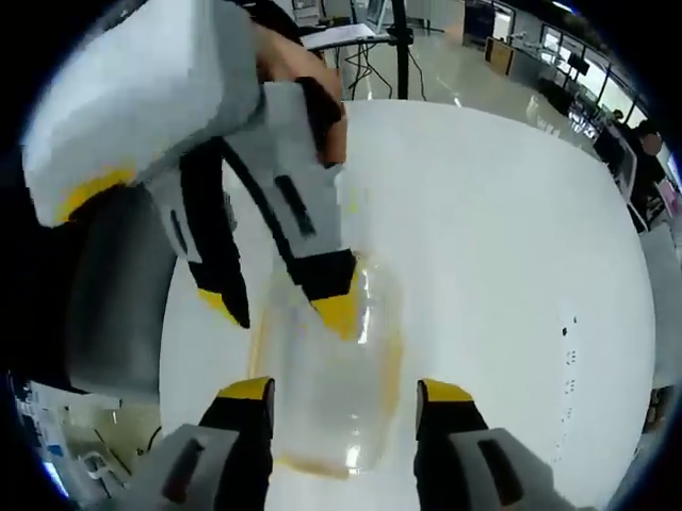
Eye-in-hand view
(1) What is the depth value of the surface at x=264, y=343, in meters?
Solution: The distance from the camera to the surface at x=264, y=343 is 0.234 meters.
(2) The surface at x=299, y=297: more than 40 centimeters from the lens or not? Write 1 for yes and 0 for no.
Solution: 0
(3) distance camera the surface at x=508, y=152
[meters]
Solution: The estimated depth of the surface at x=508, y=152 from the camera is 0.296 meters.
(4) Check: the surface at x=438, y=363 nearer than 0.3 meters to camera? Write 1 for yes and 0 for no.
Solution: 1
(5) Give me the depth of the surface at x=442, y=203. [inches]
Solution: The camera sees the surface at x=442, y=203 at a depth of 10.6 inches.
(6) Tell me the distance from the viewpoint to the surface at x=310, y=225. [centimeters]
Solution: The surface at x=310, y=225 appears at a camera distance of 7.9 centimeters.
